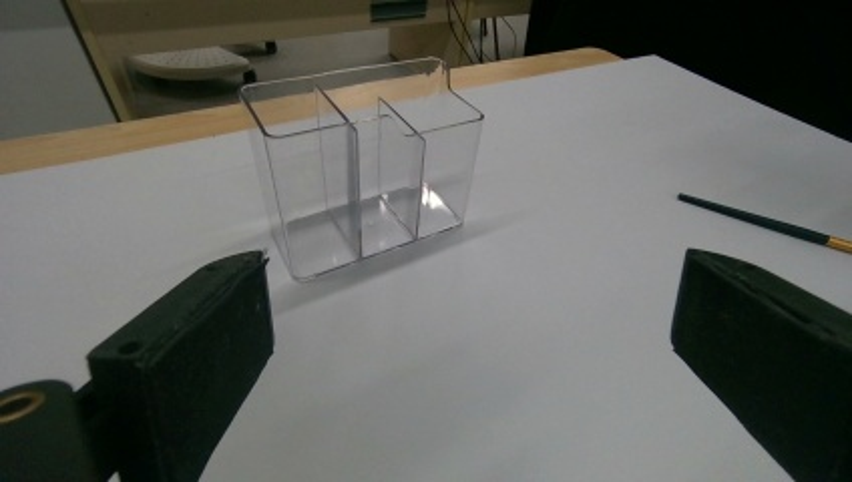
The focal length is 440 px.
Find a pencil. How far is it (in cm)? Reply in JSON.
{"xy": [778, 225], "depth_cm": 33.9}
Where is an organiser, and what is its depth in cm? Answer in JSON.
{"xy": [364, 135], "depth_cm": 22.2}
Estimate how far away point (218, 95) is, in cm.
167.1
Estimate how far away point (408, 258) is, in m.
0.29
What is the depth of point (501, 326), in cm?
25.4
